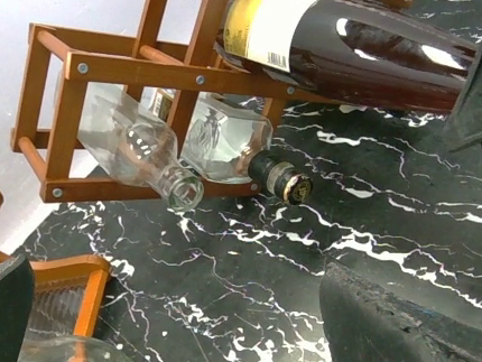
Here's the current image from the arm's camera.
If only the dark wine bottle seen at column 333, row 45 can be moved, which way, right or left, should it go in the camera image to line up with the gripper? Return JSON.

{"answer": "left"}

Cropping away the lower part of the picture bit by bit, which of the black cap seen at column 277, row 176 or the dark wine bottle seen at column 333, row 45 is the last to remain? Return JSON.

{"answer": "the dark wine bottle"}

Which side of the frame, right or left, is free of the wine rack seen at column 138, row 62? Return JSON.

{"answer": "right"}

